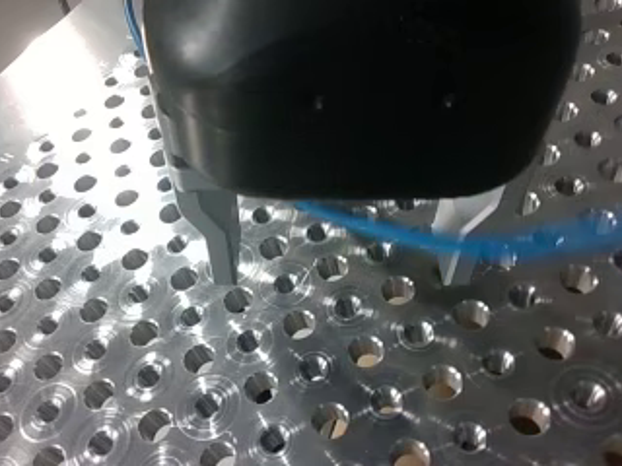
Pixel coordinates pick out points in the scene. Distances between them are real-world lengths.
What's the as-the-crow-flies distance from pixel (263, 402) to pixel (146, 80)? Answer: 0.151 m
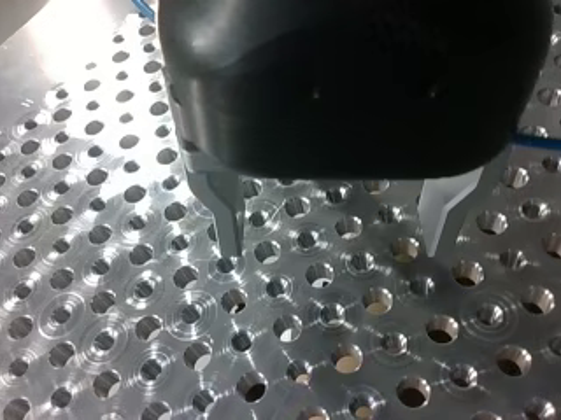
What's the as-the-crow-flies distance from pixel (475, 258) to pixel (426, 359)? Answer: 0.036 m
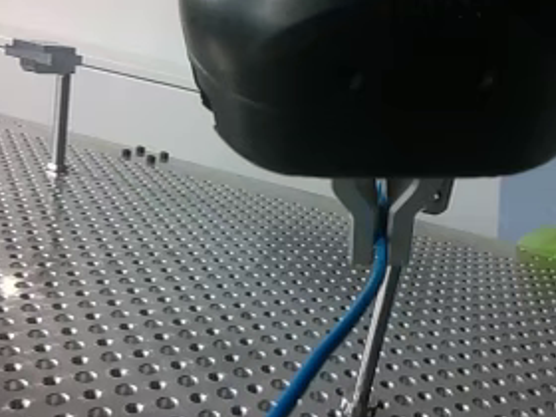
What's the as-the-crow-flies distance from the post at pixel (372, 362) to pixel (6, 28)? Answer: 1.443 m
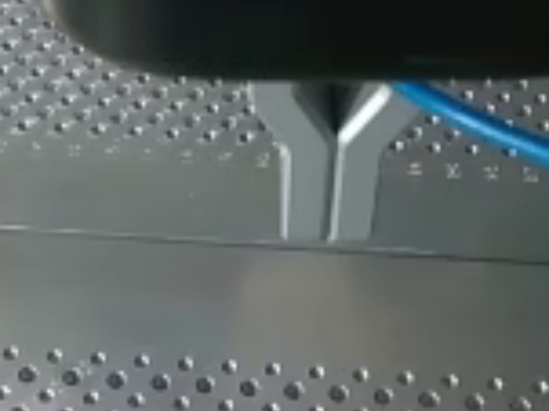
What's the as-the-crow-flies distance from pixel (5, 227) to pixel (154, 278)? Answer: 0.081 m
